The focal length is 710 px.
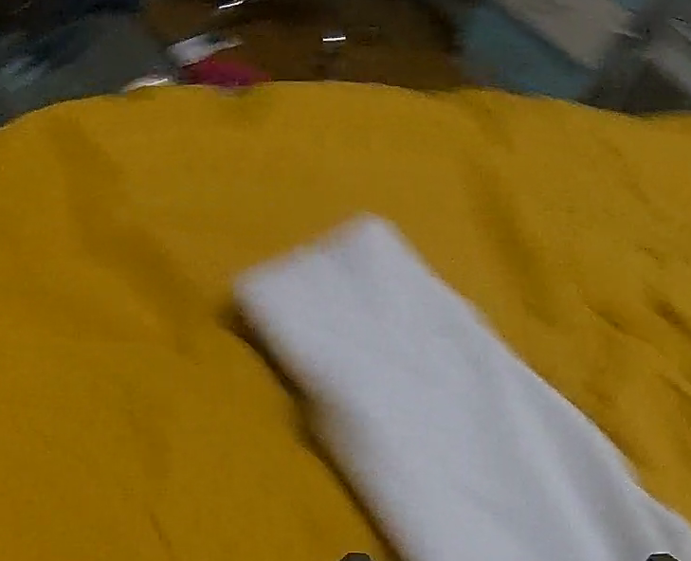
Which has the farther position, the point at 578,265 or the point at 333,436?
the point at 578,265

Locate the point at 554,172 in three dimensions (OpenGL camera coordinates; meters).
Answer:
(0.135, 0.073, -0.454)

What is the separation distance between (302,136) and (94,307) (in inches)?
5.89

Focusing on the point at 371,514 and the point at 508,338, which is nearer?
the point at 371,514

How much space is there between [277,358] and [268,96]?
0.546 feet

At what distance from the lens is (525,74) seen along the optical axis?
1893 mm

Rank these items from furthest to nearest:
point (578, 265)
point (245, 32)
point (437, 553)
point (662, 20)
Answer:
point (245, 32)
point (662, 20)
point (578, 265)
point (437, 553)

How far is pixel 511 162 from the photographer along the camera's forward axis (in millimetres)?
431

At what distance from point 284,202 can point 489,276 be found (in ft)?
0.365

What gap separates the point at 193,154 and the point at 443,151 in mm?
150

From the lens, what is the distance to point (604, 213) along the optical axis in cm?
46.0

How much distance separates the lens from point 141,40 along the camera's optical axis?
1733 millimetres

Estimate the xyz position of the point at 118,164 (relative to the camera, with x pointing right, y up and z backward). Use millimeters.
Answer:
(-102, 53, -305)

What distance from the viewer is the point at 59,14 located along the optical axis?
1664mm

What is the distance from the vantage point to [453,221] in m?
0.376

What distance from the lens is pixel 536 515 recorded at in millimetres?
252

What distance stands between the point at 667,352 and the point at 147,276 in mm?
300

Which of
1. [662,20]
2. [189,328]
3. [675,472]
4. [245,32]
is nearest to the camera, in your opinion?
[189,328]

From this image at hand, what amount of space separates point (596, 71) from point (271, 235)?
5.388ft

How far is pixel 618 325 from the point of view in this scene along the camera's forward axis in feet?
1.280

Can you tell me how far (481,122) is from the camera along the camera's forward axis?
0.445m

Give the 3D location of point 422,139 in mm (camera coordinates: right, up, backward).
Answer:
(42, 81, -406)

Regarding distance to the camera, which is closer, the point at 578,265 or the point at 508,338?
the point at 508,338
